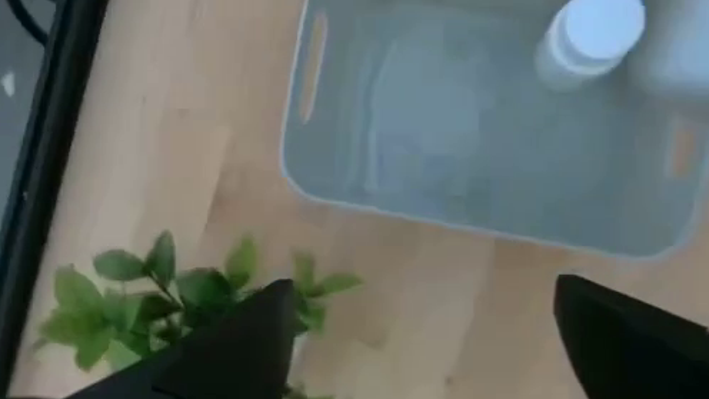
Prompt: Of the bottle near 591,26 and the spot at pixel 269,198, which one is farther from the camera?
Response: the spot at pixel 269,198

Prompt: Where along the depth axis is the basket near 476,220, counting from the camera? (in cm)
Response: 29.2 centimeters

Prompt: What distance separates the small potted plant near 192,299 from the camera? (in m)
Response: 0.203 meters

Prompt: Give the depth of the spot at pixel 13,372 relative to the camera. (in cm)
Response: 34.4 centimeters

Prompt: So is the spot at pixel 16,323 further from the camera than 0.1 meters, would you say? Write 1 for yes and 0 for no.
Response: 1

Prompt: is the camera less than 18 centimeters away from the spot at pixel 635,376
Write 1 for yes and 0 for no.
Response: 1

